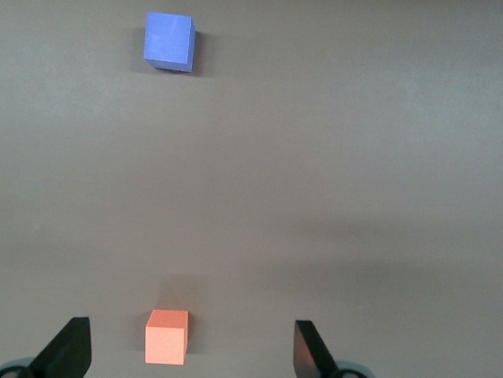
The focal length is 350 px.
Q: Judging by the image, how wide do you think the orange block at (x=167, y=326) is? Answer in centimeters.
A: 6.4 cm wide.
